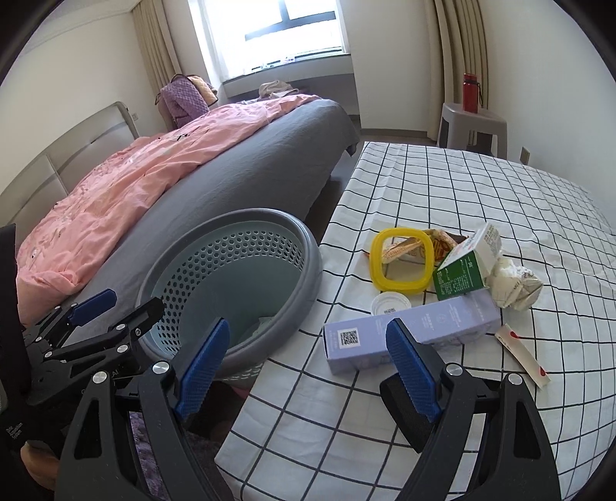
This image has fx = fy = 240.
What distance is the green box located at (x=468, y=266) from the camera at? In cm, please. 15.4cm
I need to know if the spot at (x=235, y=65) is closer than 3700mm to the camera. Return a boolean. true
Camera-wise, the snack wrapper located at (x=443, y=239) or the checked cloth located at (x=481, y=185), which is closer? the snack wrapper
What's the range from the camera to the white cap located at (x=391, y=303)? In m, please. 0.225m
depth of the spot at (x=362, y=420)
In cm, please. 15.4cm
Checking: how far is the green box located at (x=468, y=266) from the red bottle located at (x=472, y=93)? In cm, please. 104.4cm
